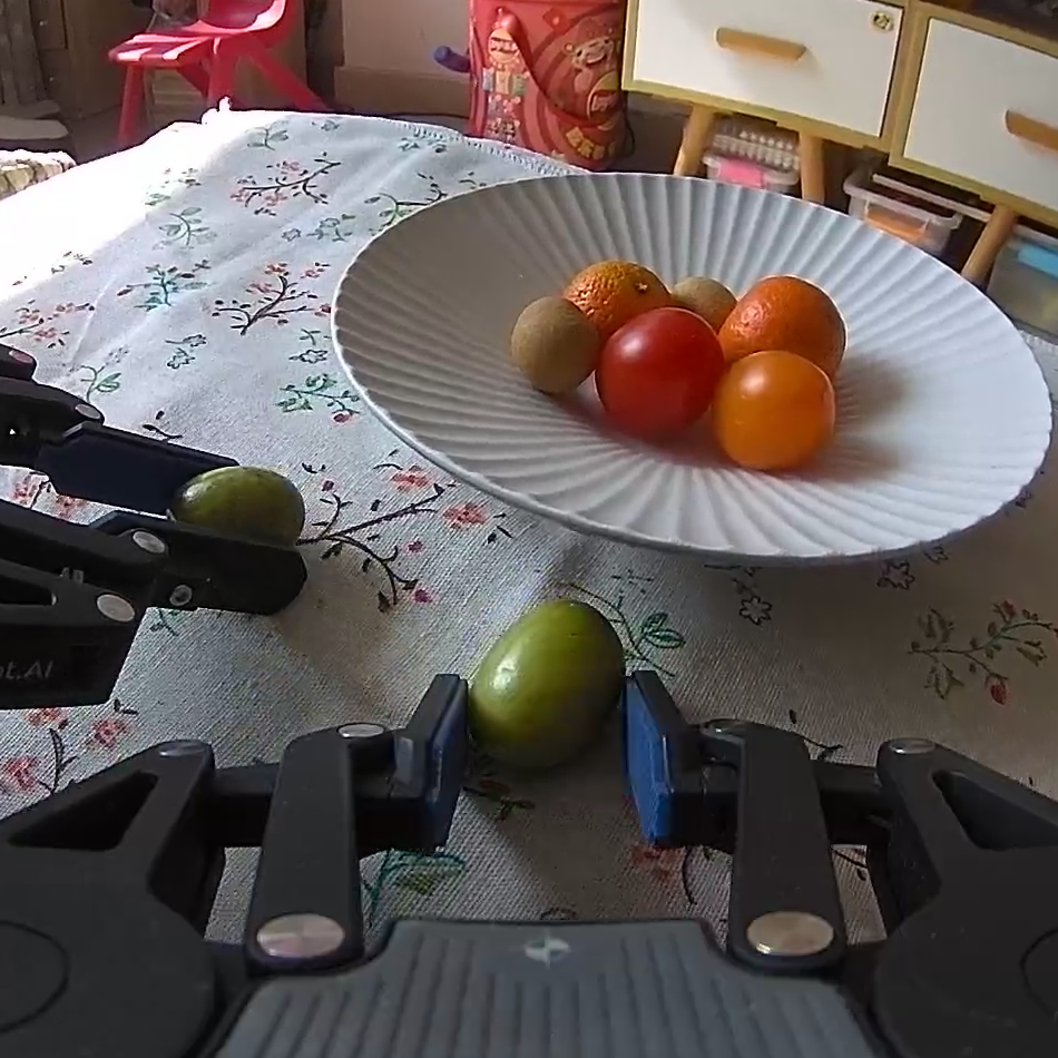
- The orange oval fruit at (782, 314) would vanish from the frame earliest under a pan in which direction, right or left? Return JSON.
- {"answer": "left"}
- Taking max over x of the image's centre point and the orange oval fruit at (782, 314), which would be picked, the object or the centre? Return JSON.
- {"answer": "the object"}
